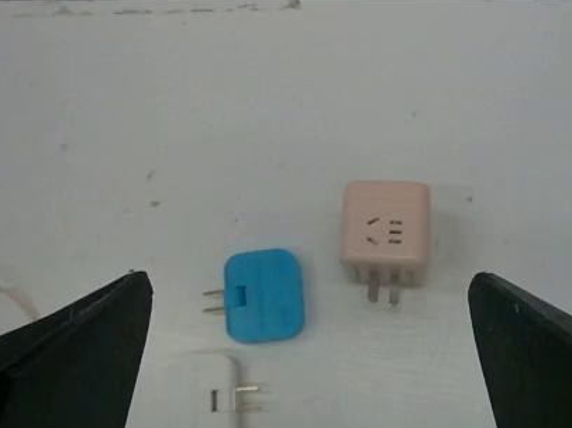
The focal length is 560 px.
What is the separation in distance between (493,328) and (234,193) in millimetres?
334

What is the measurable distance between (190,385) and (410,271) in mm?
176

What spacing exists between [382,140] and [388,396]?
194mm

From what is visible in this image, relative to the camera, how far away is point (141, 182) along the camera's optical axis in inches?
18.38

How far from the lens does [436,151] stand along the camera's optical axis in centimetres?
42.6

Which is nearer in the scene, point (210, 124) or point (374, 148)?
point (374, 148)

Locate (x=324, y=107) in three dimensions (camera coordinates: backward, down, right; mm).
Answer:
(-458, -88, 32)

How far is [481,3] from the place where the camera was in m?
0.465

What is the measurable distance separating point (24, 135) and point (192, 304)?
0.232 m

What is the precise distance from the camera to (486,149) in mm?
418

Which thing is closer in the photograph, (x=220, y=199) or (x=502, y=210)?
(x=502, y=210)

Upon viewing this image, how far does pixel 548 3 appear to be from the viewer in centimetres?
45.2

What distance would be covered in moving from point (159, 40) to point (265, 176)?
0.587 feet

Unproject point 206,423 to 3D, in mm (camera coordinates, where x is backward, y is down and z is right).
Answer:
(-384, 145, -55)

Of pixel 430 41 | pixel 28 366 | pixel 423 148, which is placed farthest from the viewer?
pixel 430 41

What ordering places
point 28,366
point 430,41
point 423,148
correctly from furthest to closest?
1. point 430,41
2. point 423,148
3. point 28,366

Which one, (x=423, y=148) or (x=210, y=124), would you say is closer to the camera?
(x=423, y=148)

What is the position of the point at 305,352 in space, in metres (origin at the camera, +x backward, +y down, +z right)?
(-0.392, 0.098, 0.014)

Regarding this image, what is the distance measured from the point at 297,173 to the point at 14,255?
244 mm

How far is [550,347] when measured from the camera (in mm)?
94

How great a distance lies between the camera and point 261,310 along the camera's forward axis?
39.2cm

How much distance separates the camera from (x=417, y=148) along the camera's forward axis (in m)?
0.429

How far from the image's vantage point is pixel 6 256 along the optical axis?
467mm
